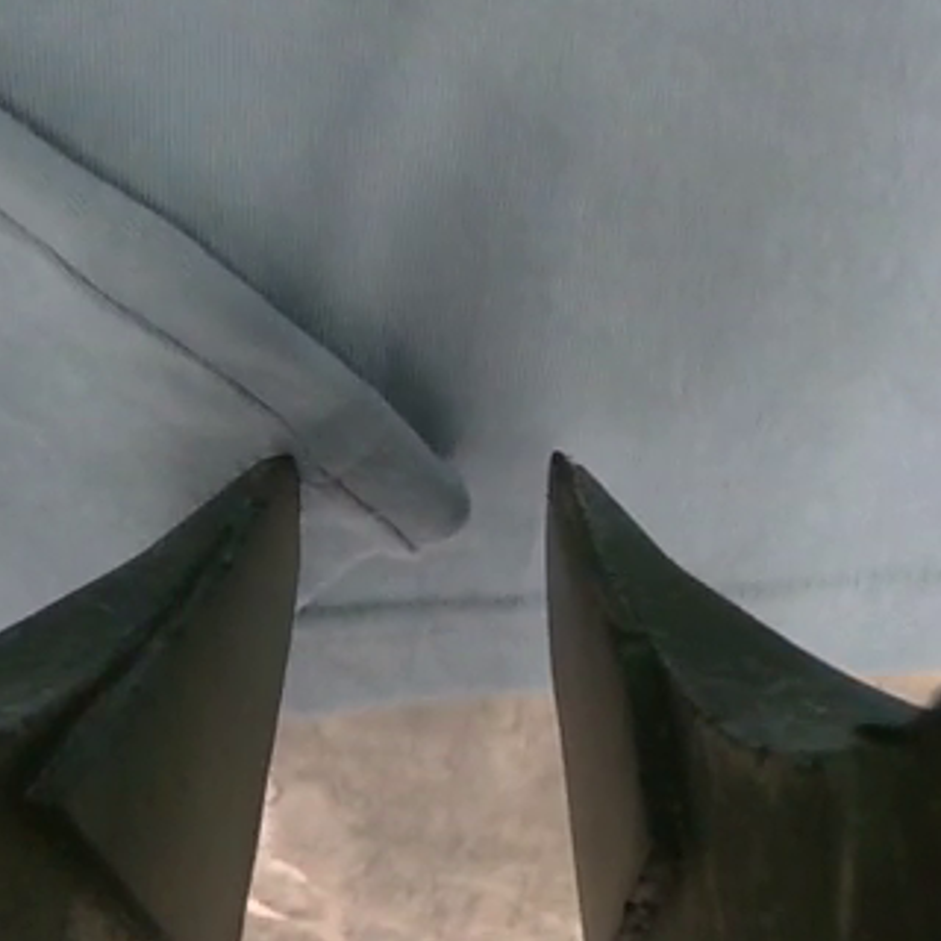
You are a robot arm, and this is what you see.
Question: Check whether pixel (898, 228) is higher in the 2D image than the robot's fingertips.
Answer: Yes.

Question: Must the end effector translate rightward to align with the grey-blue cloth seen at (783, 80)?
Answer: Yes.

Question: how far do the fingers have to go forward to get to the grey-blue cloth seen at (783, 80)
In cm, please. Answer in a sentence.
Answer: Along the gripper's pointing direction, the grey-blue cloth seen at (783, 80) lies ahead of the fingertips by 2.0 cm.

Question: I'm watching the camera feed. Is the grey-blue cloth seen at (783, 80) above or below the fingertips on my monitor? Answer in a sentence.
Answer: In the photo, the grey-blue cloth seen at (783, 80) is above the fingertips.

